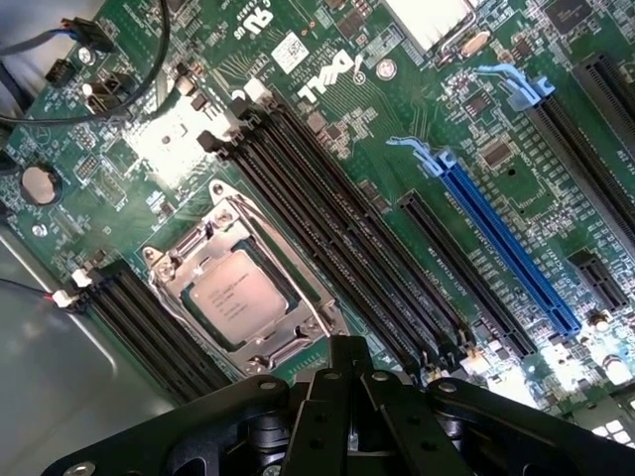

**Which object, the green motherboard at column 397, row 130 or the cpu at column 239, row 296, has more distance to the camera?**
the cpu

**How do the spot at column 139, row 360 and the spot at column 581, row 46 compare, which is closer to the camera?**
the spot at column 581, row 46

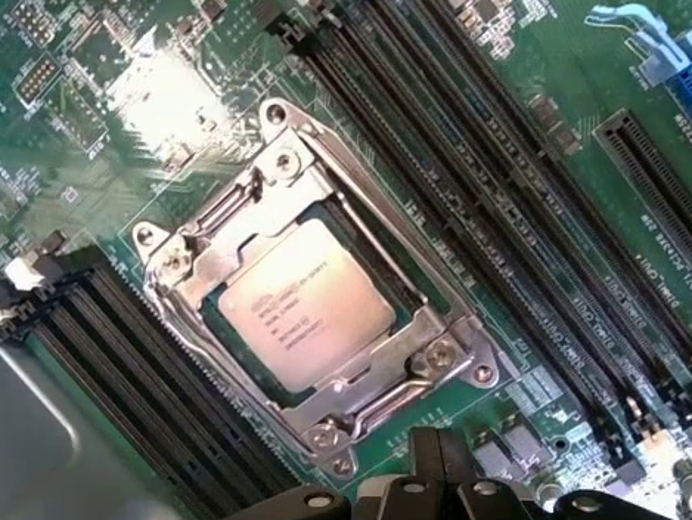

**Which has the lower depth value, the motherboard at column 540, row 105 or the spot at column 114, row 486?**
the motherboard at column 540, row 105

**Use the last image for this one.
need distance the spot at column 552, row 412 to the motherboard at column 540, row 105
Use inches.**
about 3.5 inches

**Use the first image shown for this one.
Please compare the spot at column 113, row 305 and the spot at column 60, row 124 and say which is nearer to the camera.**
the spot at column 60, row 124

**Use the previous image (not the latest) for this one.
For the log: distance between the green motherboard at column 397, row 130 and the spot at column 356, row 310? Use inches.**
about 3.4 inches

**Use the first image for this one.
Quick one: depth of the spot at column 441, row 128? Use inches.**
about 6.4 inches

